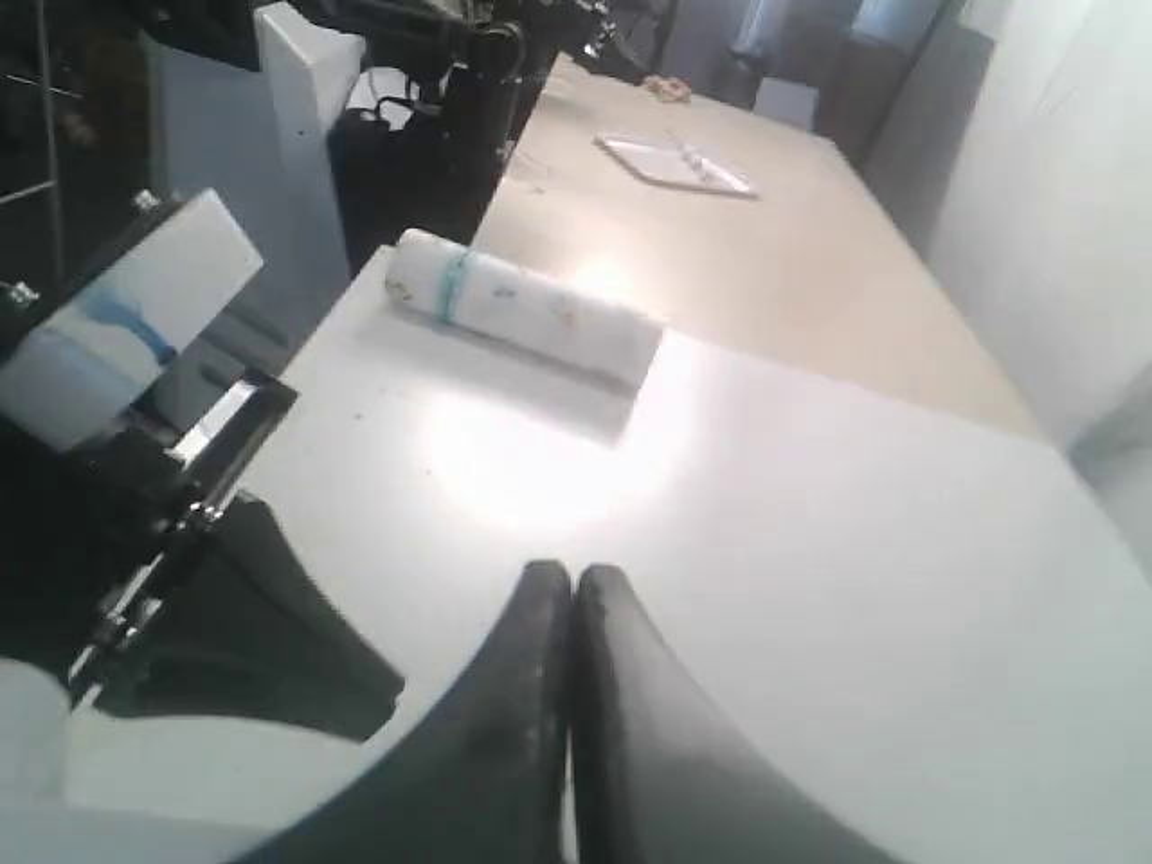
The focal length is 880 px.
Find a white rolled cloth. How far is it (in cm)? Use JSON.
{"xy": [526, 306], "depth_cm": 76.2}
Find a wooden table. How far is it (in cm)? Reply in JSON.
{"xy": [756, 234], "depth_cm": 133.7}
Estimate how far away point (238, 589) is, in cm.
21.2
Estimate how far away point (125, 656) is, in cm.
20.7
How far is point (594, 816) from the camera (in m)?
0.075
